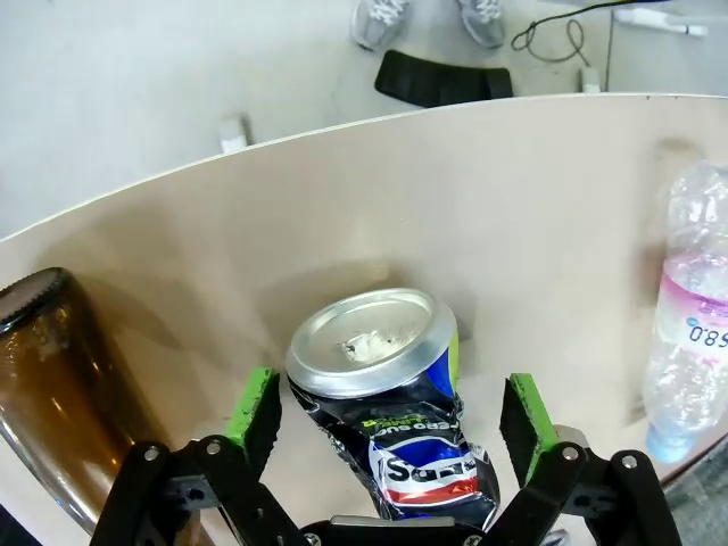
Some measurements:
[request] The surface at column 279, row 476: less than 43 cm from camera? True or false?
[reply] True
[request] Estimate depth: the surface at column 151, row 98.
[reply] 71.6 cm
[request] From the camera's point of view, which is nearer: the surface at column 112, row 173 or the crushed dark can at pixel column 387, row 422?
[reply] The crushed dark can at pixel column 387, row 422
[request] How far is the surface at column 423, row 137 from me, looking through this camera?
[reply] 12.0 cm
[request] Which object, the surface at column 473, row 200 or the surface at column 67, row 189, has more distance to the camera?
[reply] The surface at column 67, row 189
